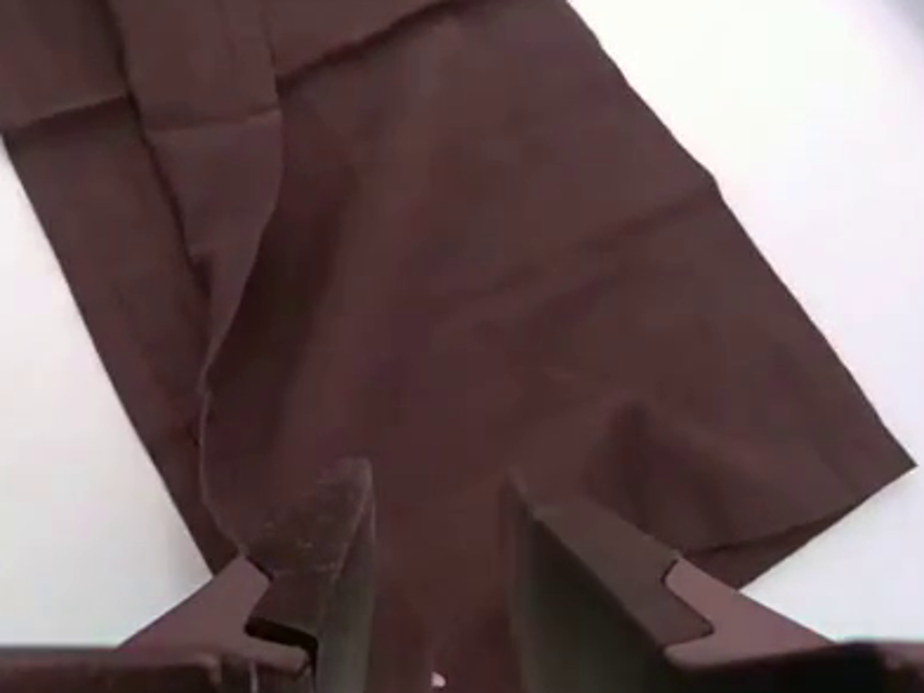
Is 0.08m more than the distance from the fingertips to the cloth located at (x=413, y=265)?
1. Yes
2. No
2.
